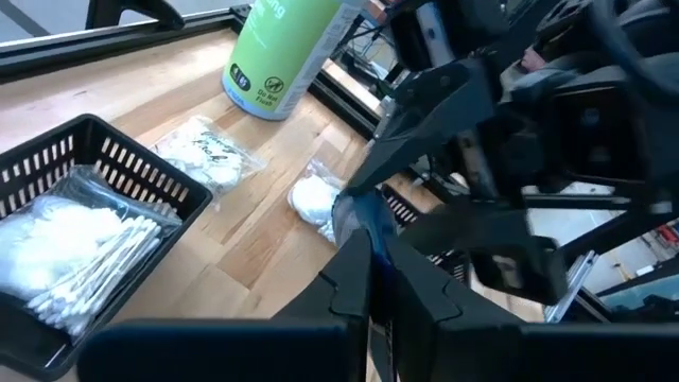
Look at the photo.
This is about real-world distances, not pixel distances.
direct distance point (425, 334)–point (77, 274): 24.5 centimetres
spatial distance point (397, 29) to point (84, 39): 35.3 centimetres
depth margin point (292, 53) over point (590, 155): 25.1 centimetres
